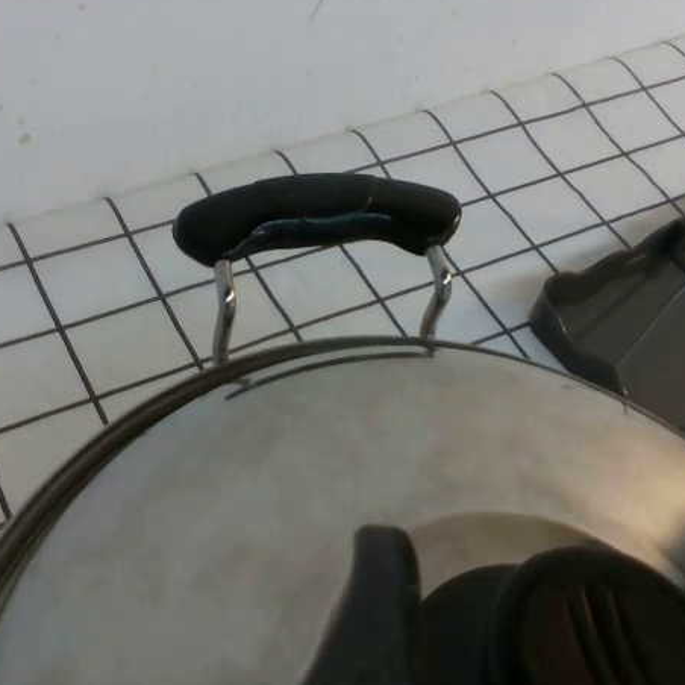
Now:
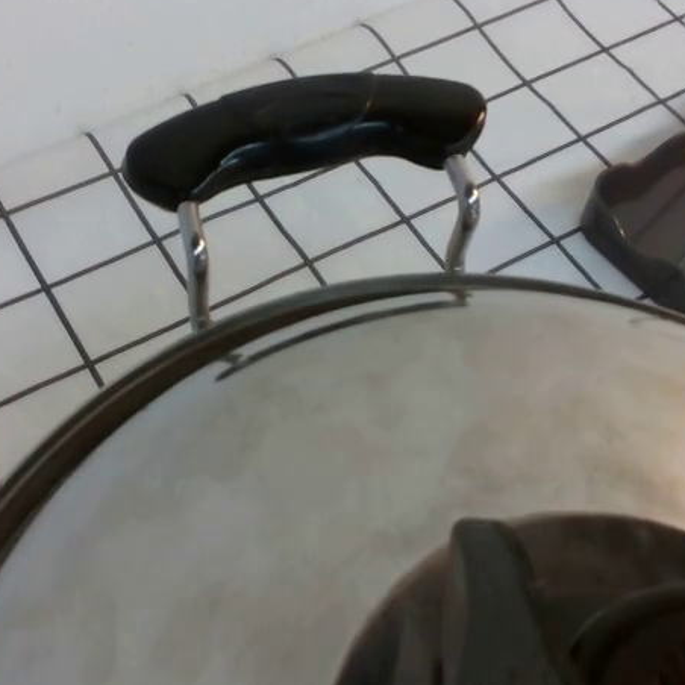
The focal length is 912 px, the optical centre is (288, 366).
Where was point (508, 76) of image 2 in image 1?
[476, 188]
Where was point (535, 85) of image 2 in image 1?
[498, 198]
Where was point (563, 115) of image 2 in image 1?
[520, 226]
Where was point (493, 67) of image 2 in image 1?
[463, 179]
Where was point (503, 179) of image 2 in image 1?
[466, 275]
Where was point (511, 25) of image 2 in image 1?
[481, 145]
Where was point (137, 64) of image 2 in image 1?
[159, 144]
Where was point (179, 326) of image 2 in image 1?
[176, 373]
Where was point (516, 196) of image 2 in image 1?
[476, 290]
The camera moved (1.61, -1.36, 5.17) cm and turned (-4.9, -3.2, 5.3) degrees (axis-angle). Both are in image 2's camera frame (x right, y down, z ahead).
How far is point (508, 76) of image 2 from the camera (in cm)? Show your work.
In image 1: (476, 188)
Lens distortion: small
Without the rotation = (476, 188) rotated by (4.9, 3.2, -5.3) degrees = (513, 83)
Parallax in y = 83 - 76 = 7 px, too small to triangulate
Depth by eye ≈ 47.2 cm
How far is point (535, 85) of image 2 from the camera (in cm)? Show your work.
In image 1: (498, 198)
Lens distortion: small
Without the rotation = (498, 198) rotated by (4.9, 3.2, -5.3) degrees = (537, 91)
Parallax in y = 91 - 85 = 6 px, too small to triangulate
Depth by eye ≈ 46.8 cm
